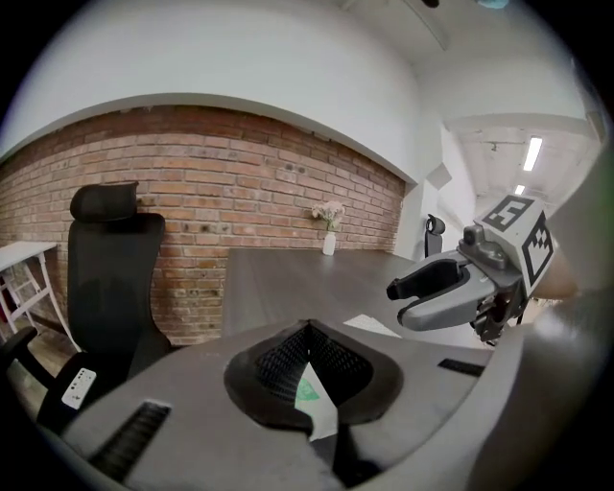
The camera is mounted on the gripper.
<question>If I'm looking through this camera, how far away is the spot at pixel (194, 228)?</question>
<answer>Estimated at 0.578 m.</answer>
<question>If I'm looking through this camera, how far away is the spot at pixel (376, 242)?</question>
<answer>Estimated at 1.168 m.</answer>
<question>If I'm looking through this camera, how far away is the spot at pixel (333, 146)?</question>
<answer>Estimated at 0.794 m.</answer>
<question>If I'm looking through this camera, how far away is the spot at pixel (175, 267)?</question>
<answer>Estimated at 0.564 m.</answer>
